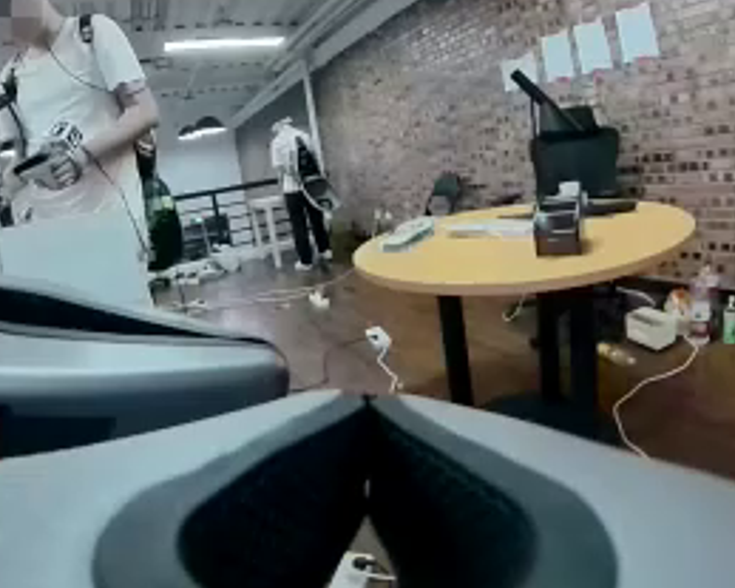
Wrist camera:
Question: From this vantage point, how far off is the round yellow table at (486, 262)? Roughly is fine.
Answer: About 1.0 m.

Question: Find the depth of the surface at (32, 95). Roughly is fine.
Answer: About 1.0 m.

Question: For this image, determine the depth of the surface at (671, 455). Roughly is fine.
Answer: About 1.3 m.

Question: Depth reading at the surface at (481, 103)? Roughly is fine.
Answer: About 3.0 m.

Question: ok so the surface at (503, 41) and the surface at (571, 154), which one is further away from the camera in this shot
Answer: The surface at (503, 41).

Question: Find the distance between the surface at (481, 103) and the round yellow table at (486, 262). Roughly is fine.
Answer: About 2.5 m.

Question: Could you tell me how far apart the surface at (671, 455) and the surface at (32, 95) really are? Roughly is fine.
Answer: About 2.3 m.

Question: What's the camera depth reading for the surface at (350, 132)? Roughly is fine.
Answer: About 4.9 m.

